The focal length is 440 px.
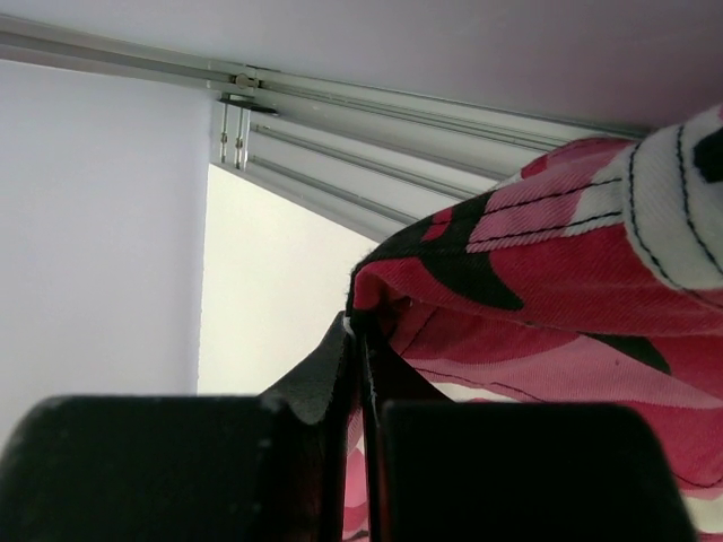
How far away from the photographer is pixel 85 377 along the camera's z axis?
0.479 m

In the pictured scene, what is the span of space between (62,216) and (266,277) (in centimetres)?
19.6

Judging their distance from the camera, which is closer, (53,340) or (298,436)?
(298,436)

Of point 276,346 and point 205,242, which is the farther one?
point 205,242

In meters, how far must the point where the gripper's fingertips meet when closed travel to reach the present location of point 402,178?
0.184

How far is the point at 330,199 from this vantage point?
0.356m

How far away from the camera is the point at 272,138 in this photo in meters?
0.405

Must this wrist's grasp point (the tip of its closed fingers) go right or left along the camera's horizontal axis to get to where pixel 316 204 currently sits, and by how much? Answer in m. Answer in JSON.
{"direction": "left", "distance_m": 0.035}

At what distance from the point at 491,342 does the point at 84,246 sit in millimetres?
420

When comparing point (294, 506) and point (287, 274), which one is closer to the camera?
point (294, 506)

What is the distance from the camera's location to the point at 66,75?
370 mm

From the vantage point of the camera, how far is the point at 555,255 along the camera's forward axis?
9.7 cm

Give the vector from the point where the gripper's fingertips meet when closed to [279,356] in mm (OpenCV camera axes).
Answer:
(-78, 65, 277)

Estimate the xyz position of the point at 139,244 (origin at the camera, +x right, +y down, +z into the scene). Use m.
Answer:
(-0.238, -0.028, 0.469)

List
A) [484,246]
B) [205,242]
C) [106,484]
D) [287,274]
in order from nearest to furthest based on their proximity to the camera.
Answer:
1. [106,484]
2. [484,246]
3. [287,274]
4. [205,242]

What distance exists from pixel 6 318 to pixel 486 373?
44.6 cm

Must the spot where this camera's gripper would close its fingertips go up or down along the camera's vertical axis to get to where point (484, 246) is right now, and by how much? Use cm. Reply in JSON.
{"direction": "up", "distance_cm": 2.4}

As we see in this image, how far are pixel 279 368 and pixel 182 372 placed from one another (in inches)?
8.22

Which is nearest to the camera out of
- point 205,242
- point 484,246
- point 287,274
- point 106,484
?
point 106,484

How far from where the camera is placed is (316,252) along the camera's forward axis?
0.368 m

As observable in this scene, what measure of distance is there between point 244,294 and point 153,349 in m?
0.161

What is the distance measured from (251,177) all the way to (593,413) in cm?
42.3

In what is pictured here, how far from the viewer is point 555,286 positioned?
100mm

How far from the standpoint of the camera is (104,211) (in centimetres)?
43.1

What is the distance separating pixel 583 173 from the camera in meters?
0.101

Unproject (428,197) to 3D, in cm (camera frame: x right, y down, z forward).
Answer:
(4.4, -4.9, 29.7)

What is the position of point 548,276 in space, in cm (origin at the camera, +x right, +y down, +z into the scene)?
(4.1, 0.1, 9.9)
